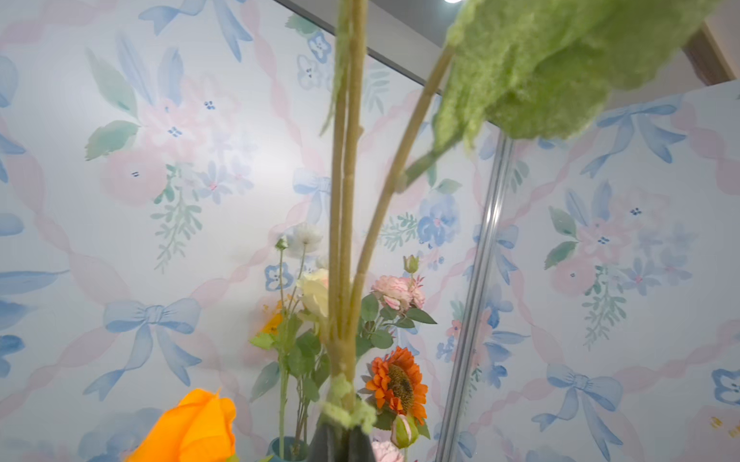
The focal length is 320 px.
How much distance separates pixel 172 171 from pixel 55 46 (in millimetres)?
205

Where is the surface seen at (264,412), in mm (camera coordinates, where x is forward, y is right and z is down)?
(632, -224, 357)

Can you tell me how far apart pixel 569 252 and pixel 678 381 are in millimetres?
291

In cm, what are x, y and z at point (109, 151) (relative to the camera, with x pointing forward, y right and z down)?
(47.1, -40.4, -11.5)

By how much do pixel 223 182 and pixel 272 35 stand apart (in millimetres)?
274

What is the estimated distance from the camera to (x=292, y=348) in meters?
0.457

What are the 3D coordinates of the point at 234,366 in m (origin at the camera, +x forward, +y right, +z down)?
(0.594, -0.270, 0.251)

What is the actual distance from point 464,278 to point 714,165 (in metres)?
0.517

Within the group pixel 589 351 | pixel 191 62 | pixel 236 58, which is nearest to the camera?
pixel 191 62

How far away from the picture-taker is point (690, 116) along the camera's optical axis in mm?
689

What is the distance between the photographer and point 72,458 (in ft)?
1.460

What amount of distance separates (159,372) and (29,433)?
184 millimetres

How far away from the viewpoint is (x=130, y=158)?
1.597 feet

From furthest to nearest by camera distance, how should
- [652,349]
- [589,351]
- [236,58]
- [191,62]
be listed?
[589,351] → [652,349] → [236,58] → [191,62]

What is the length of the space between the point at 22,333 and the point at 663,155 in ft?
3.773

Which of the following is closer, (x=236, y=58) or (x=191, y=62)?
(x=191, y=62)

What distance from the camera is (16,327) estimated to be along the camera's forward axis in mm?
408

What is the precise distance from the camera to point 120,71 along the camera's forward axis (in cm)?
47.6

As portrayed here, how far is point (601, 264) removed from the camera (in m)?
0.753

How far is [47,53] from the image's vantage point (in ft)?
1.395

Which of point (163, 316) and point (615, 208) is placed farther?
point (615, 208)

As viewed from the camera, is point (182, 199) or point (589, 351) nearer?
point (182, 199)

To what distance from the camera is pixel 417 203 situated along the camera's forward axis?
0.844m
